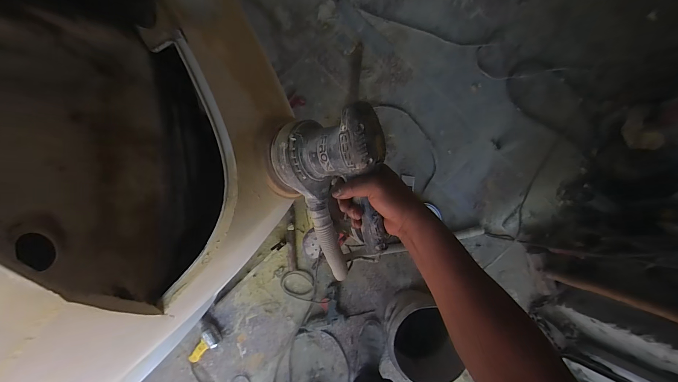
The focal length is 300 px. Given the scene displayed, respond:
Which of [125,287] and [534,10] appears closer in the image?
[125,287]

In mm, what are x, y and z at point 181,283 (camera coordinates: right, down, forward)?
(-222, 130, 424)

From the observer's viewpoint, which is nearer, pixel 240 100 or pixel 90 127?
pixel 90 127

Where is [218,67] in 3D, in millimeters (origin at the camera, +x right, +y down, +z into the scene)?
(-190, -195, 477)

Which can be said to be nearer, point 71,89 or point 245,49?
point 71,89

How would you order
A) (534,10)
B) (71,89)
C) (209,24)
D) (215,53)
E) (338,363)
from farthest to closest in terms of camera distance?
(534,10) → (338,363) → (209,24) → (215,53) → (71,89)

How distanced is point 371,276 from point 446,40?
1085mm

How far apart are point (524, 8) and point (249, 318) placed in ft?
5.950

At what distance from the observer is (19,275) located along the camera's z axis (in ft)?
0.707

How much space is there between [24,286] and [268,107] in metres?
0.387

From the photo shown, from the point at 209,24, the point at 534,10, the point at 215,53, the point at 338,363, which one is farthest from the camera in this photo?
the point at 534,10

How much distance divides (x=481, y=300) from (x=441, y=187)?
94.4 cm

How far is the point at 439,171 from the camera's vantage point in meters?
1.264

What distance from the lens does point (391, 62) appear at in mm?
1319

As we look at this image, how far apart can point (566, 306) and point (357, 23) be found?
1.404m

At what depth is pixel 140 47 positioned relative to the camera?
0.439m

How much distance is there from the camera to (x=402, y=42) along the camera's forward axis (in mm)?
1292

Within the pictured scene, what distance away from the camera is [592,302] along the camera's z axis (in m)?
0.965

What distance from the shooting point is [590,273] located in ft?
3.219

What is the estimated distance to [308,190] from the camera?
489 millimetres

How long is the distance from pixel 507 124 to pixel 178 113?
4.192 feet

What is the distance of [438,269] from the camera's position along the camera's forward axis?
400mm

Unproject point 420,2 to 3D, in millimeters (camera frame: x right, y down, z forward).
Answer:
(367, -843, 1355)
